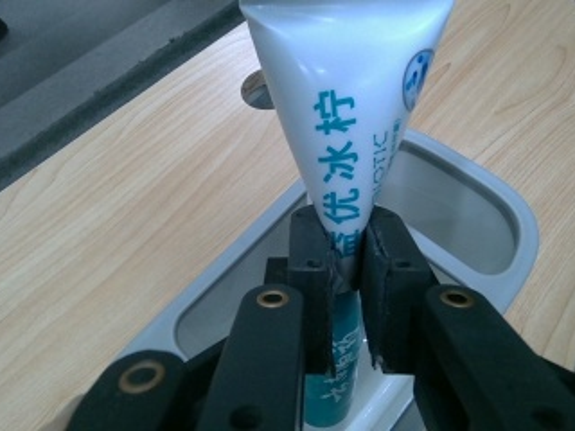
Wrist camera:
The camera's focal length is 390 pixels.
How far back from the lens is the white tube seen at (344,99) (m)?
Relative to the camera, the white tube seen at (344,99) sits at a depth of 0.071 m.
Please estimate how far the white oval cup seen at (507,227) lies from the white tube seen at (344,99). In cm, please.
The Euclidean distance from the white oval cup seen at (507,227) to the white tube seen at (344,99) measures 8.9 cm.
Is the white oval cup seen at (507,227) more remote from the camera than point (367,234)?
yes
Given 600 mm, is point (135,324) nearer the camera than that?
yes
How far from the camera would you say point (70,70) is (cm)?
In camera coordinates, point (70,70) has a depth of 131.1 cm.
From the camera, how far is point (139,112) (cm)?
Point (139,112) has a depth from the camera of 32.8 cm.
